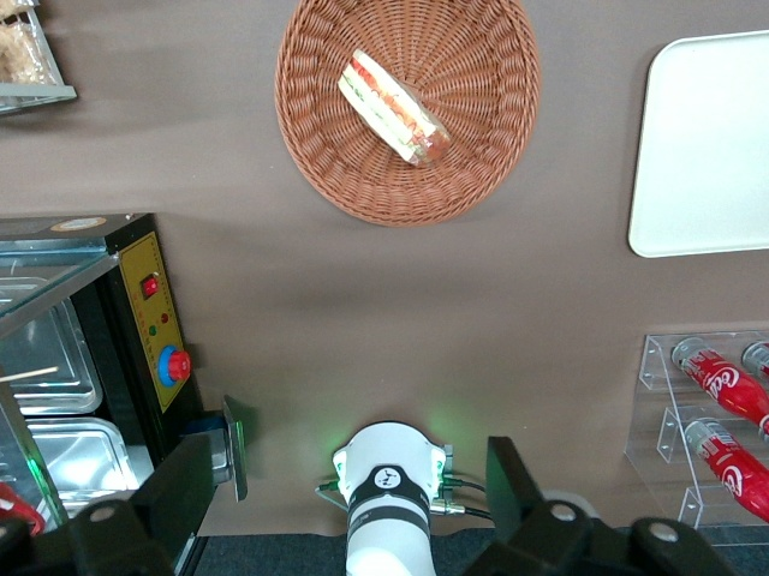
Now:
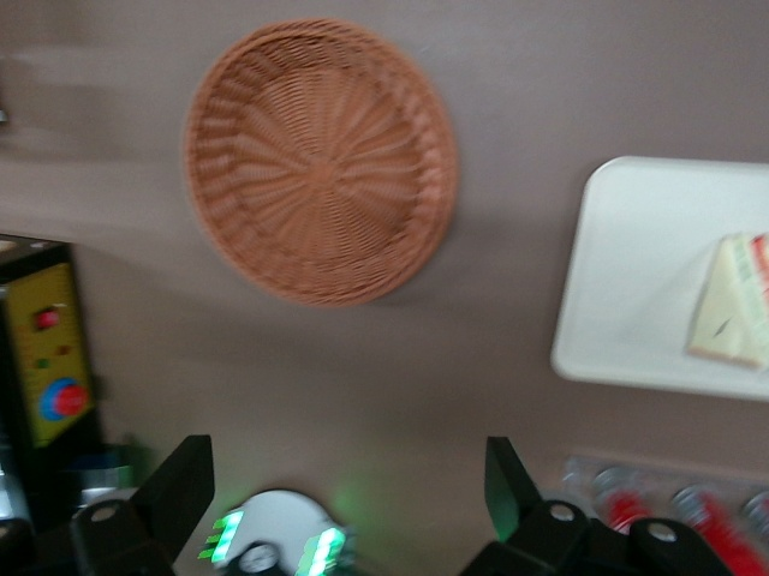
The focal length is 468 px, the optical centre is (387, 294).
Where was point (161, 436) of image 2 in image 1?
[260, 393]
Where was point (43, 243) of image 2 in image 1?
[131, 215]
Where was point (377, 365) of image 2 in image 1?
[466, 280]
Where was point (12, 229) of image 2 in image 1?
[94, 209]
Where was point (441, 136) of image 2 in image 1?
[521, 39]
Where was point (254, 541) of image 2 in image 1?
[375, 466]
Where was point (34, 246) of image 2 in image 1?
[127, 217]
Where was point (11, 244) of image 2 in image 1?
[100, 220]
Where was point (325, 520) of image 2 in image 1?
[426, 442]
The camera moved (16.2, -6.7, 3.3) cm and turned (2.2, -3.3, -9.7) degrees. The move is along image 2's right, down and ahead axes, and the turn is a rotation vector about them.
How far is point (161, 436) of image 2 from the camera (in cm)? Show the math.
Match in image 1: (260, 393)
Lens distortion: small
Corrected for the turn = (260, 393) rotated by (-2.2, 3.3, 9.7) degrees = (271, 390)
Disparity in x = 271 − 161 = 110 px
Pixels from centre = 271 − 387 = -116 px
Depth = (focal length × move right − pixels from centre × move ahead) / disparity = (468 × 16.2 − (-116) × 3.3) / 110 = (7581.6 − (-382.8)) / 110 = 7964.4 / 110 = 72.4 cm
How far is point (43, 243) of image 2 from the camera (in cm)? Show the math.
Match in image 1: (131, 215)
Lens distortion: small
Corrected for the turn = (131, 215) rotated by (-2.2, 3.3, 9.7) degrees = (181, 197)
Disparity in x = 181 − 43 = 138 px
Pixels from centre = 181 − 387 = -206 px
Depth = (focal length × move right − pixels from centre × move ahead) / disparity = (468 × 16.2 − (-206) × 3.3) / 138 = (7581.6 − (-679.8)) / 138 = 8261.4 / 138 = 59.9 cm
